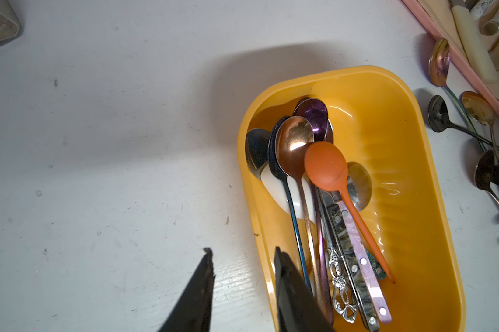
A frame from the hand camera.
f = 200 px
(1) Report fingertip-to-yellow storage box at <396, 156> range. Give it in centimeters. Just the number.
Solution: 18.7
